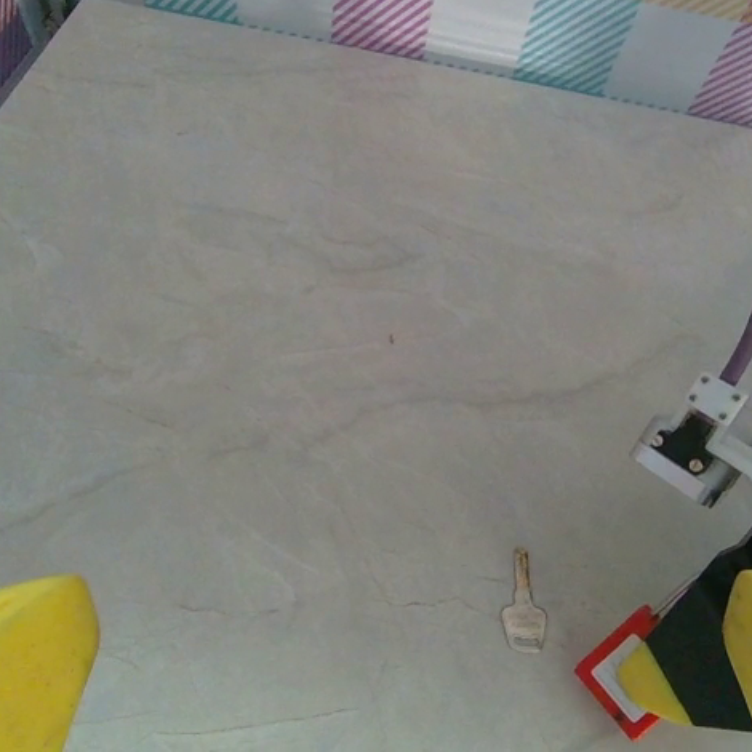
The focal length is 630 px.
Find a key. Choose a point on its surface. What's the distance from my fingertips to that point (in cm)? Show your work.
Where the fingertips would meet: at (410, 607), depth ≈ 9.3 cm
Key: at (525, 615), depth ≈ 32.5 cm
Forward = object depth - fingertip depth = 32.5 - 9.3 = 23.2 cm
Right of the fingertips ≈ 6.2 cm
Down from the fingertips ≈ 9.2 cm
Distance = sqrt(forward^2 + right^2 + down^2) = sqrt(23.2^2 + 6.2^2 + 9.2^2) = 25.7 cm
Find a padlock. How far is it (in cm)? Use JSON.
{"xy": [613, 692], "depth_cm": 29.0}
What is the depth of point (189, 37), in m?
0.542
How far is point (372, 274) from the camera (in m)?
0.430
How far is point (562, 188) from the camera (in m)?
0.507
